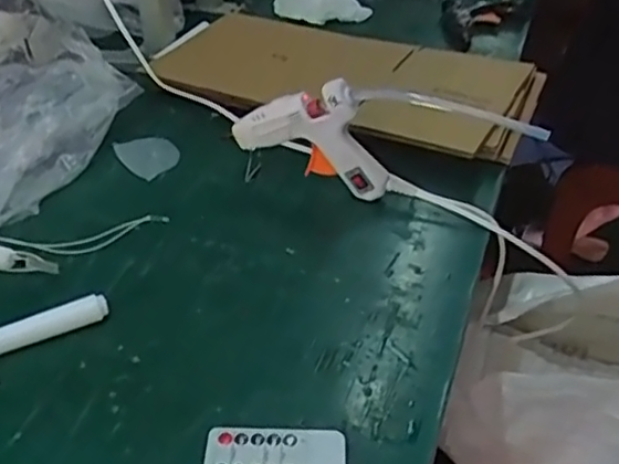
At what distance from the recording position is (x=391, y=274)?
1.884ft

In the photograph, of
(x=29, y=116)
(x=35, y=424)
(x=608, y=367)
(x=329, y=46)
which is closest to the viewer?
(x=35, y=424)

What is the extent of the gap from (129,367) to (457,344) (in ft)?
0.76

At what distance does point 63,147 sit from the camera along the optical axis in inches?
27.25

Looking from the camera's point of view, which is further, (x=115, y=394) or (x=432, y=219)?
(x=432, y=219)

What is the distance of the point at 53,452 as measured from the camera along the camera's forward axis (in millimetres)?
437

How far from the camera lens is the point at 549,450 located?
0.74 m

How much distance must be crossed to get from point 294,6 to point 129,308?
2.156ft

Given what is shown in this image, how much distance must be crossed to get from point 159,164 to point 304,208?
16.8cm

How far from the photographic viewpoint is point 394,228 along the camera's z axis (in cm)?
63.4

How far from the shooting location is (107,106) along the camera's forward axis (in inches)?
28.18

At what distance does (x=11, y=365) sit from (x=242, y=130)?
28.7 centimetres

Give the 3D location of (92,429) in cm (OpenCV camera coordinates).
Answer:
(-13.8, 12.6, 44.9)

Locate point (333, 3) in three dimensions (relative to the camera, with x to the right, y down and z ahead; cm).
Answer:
(3.5, -33.5, 104.4)

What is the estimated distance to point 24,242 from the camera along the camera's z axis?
58.8 cm

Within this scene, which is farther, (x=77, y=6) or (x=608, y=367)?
(x=608, y=367)

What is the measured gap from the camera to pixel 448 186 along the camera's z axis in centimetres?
73.5

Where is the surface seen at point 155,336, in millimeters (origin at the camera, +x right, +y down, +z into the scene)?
(-112, 76, 514)

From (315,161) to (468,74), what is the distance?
342mm

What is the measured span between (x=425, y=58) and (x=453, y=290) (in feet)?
1.45

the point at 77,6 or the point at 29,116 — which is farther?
the point at 77,6

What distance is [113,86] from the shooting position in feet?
2.38

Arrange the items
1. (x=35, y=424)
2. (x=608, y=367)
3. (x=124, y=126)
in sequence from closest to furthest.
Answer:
(x=35, y=424) < (x=124, y=126) < (x=608, y=367)
